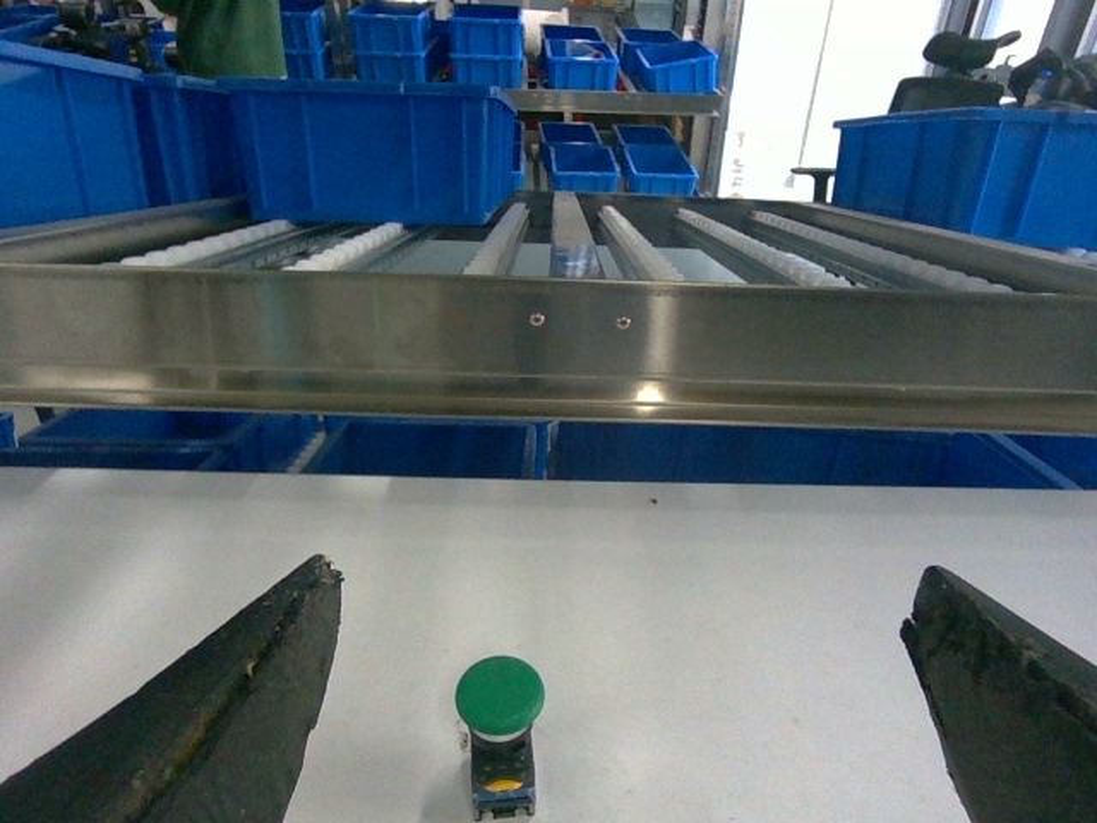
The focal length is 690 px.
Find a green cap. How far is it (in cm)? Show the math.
Location: (501, 690)
Edge pixels: (456, 696), (544, 696)
Size in the image = 544 - 456 = 88 px
Real size ~ 3.7 cm
Distance from the camera = focal length * real size / size in the image = 690 * 3.7 / 88 = 29.0 cm
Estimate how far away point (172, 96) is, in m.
0.841
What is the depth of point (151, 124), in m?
0.818
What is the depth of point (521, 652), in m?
0.397
